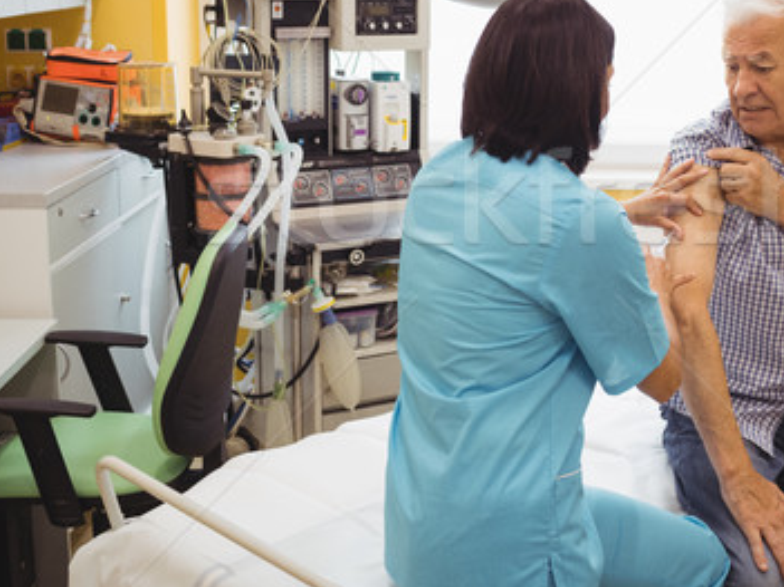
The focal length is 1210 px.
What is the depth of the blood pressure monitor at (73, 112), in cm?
332.6
